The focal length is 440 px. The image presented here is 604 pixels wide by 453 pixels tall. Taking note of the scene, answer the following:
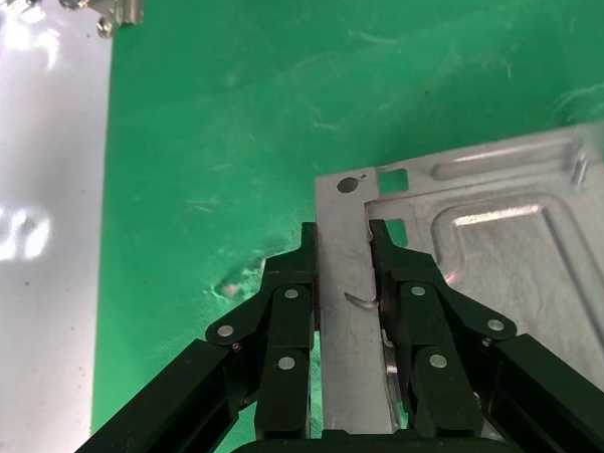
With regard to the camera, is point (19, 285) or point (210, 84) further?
point (19, 285)

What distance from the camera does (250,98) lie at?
267 millimetres

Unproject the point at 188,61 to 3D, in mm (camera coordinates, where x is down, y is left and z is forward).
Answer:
(-108, 74, 288)

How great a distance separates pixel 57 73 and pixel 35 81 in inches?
1.26

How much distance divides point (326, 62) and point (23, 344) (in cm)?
35.8

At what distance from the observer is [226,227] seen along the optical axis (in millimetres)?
253

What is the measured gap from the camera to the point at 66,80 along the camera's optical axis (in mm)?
474

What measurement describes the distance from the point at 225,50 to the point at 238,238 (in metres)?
0.125

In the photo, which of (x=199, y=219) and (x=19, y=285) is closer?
(x=199, y=219)

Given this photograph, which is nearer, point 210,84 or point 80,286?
point 210,84

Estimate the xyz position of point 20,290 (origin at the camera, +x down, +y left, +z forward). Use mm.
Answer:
(60, 262, 412)

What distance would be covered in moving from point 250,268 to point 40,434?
0.265 metres

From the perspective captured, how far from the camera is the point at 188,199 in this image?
0.266 m

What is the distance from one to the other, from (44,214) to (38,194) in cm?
2.6

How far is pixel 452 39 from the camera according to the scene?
0.231 meters

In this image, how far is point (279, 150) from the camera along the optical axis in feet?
0.828

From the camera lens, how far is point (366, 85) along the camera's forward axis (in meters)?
0.243

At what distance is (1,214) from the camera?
45.1 centimetres

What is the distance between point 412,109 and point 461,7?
63 mm

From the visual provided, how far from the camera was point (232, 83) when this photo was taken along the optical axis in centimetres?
27.4

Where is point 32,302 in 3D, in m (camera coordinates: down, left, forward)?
(0.070, 0.245, 0.402)
